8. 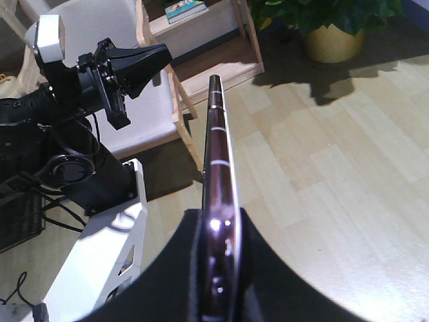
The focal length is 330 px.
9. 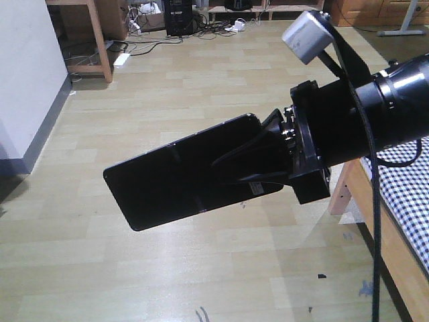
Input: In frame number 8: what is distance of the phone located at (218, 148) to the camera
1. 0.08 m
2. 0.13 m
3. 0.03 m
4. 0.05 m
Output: 2
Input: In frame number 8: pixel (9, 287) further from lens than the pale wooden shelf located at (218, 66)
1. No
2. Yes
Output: 1
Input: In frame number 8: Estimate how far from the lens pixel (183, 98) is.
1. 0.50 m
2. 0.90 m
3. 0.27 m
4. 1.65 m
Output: 4
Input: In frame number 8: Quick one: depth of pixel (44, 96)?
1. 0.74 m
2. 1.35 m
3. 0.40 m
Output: 3
